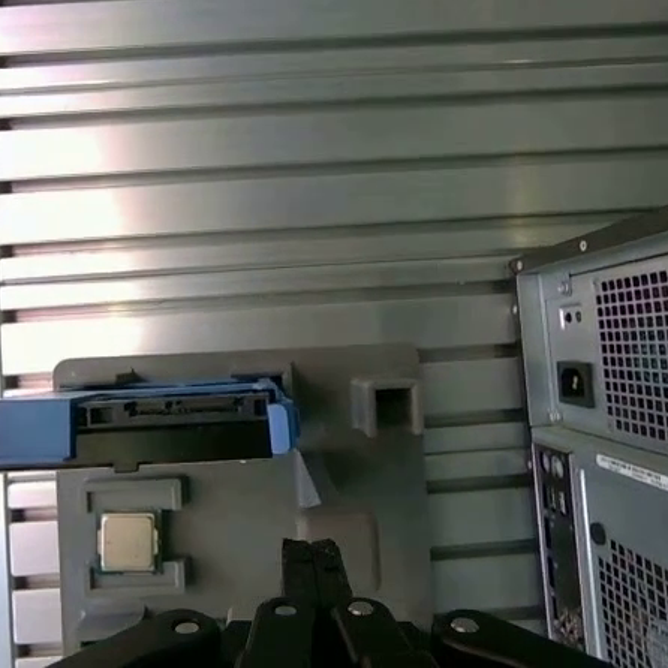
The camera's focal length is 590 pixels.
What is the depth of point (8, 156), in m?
0.361
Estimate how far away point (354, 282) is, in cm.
36.1
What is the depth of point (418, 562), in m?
0.347
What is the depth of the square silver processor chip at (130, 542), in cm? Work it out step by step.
Real size ≈ 3.2 cm
Edges: (99, 542), (158, 542)
Size in pixels = 158 − 99 = 59 px
Depth = focal length × real size ÷ size in pixels = 590 × 3.2 ÷ 59 = 32.0 cm
